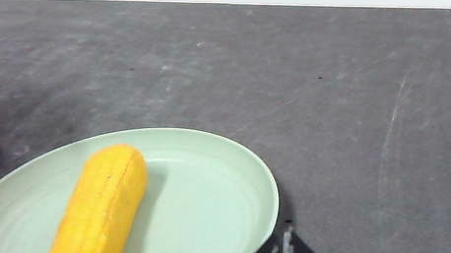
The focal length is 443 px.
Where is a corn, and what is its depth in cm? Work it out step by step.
Position in the image: (99, 224)
Edge pixels: (62, 215), (126, 238)
Apparent size = sqrt((126 - 62)^2 + (238 - 215)^2) = 68 px
Real size: about 3.9 cm
Distance from the camera = focal length * real size / apparent size = 443 * 3.9 / 68 = 25.4 cm
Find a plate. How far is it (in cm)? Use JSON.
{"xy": [208, 209], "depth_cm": 31.6}
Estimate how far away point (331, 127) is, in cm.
41.5
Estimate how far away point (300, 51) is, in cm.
57.3
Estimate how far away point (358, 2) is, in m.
0.73
